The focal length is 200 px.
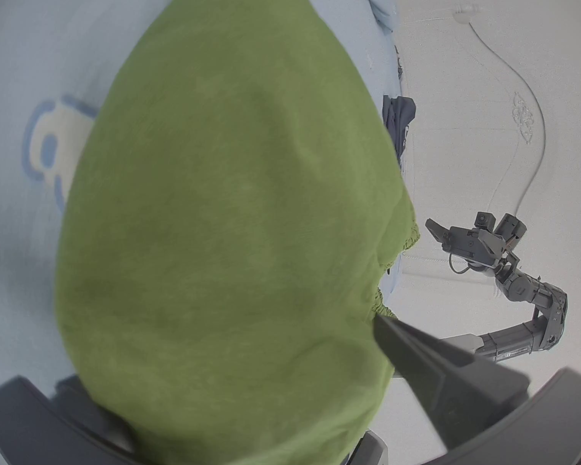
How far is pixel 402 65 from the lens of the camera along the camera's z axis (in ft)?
2.23

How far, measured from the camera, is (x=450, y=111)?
0.59m

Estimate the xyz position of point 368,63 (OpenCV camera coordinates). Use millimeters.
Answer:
(142, -305, 272)

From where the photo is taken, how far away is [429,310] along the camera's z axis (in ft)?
2.26

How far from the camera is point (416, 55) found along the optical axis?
63.0cm

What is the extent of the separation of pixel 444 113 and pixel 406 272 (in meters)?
0.70

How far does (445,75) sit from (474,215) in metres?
0.63

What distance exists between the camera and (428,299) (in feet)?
2.28

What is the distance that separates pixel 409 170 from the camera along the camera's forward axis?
0.73m

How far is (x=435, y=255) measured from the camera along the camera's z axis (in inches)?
26.86

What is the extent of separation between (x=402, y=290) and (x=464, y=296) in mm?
261

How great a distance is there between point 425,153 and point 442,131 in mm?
121

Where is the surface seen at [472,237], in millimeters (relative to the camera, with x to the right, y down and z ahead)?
(306, 13, 261)

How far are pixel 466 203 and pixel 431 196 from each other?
0.15 m

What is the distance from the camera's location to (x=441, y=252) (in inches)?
26.34

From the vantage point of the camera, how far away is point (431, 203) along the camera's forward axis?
68.7 cm

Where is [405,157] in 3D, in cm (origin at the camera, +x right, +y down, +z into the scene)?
(49.0, -31.6, 73.5)

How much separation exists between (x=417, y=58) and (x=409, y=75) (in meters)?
0.12
